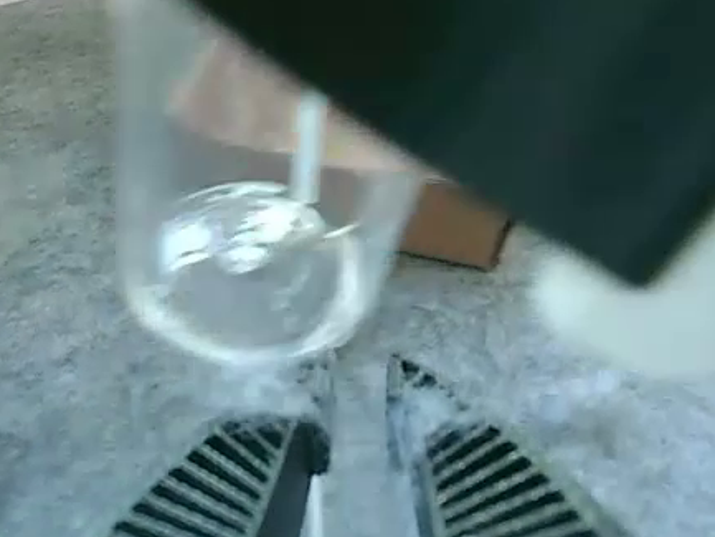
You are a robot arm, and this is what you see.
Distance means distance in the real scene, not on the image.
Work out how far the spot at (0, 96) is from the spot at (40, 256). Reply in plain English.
It comes to 0.119 metres.
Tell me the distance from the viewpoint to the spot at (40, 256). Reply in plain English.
Estimated at 0.286 metres.
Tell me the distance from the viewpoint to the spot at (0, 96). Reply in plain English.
Depth: 0.359 metres.
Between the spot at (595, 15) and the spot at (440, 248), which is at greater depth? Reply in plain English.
The spot at (440, 248) lies farther out.
